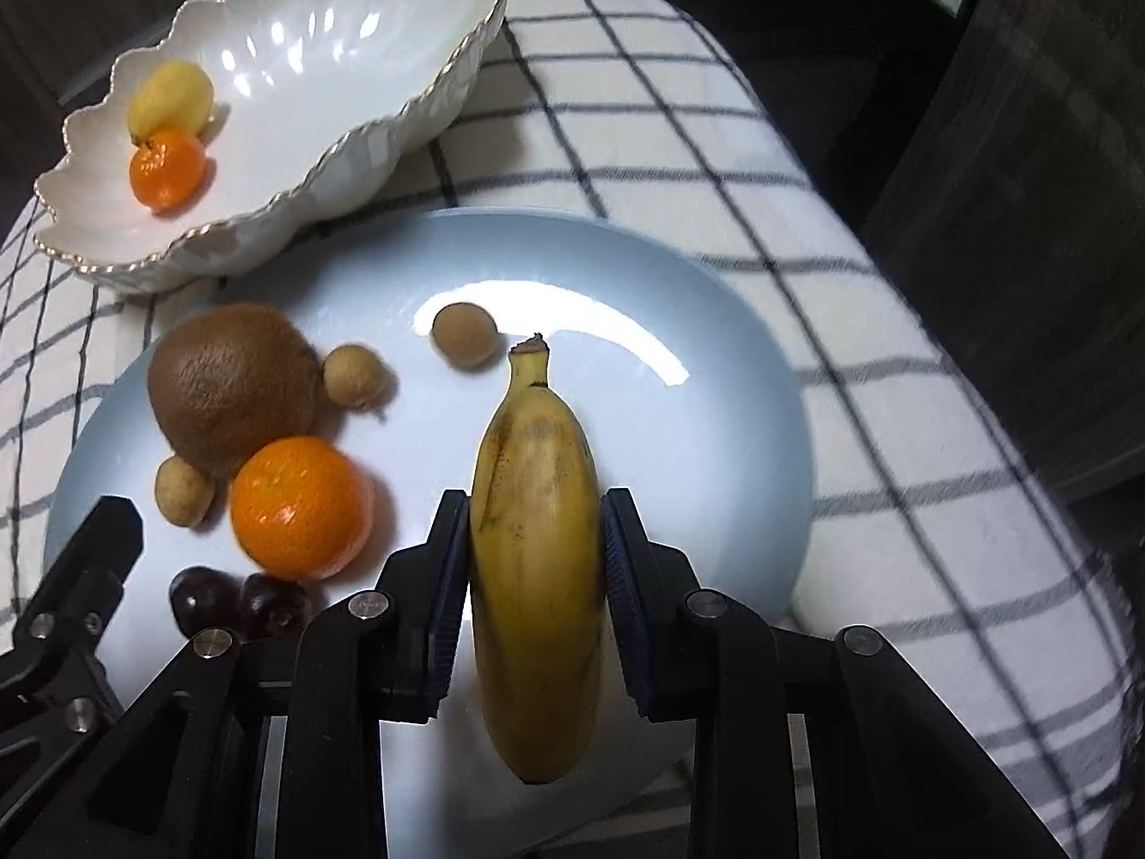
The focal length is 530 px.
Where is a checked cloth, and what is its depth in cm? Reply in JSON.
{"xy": [605, 106], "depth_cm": 25.3}
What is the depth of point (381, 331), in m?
0.199
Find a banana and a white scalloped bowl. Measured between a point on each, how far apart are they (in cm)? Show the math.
Banana: pixel (533, 497), depth: about 10.2 cm
White scalloped bowl: pixel (343, 59), depth: about 28.5 cm
Offset in the image plane: about 25.5 cm
Depth offset = 28.5 - 10.2 = 18.3 cm
Total distance = sqrt(offset in the image plane^2 + depth offset^2) = sqrt(25.5^2 + 18.3^2) = 31.4 cm
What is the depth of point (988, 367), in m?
0.336
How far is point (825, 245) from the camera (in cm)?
20.7
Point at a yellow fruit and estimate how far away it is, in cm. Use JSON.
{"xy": [175, 94], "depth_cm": 22.8}
